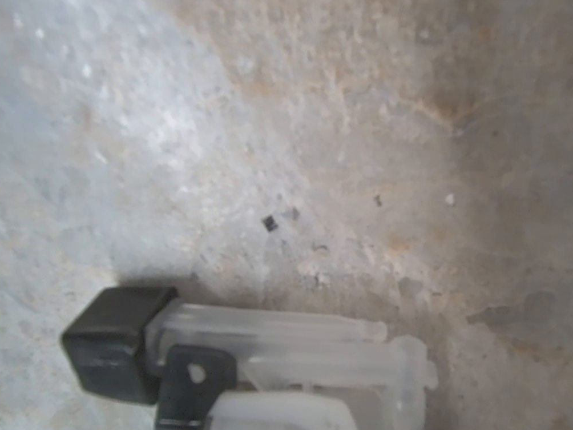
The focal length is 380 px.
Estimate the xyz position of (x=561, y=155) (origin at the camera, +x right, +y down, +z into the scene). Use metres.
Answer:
(0.053, -0.011, 0.065)

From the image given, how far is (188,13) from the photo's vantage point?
0.227 ft

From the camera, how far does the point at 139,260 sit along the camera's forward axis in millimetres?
84

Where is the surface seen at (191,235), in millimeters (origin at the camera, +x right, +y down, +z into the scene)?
(-18, 4, 81)

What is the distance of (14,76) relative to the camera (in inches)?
3.02

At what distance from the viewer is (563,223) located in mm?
69

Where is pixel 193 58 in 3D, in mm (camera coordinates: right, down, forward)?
(-15, -24, 71)

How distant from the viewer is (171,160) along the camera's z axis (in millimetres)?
77

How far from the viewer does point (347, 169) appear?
72 millimetres

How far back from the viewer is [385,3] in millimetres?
64

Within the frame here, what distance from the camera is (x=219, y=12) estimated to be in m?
0.068

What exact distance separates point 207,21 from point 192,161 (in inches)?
0.88

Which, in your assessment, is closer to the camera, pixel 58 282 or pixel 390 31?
pixel 390 31

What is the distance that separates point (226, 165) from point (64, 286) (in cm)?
4.2

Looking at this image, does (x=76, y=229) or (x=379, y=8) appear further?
(x=76, y=229)

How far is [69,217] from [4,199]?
0.012 metres

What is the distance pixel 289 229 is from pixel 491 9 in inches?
2.02

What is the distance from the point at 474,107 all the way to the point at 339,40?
27 millimetres

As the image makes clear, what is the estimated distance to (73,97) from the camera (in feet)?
0.251
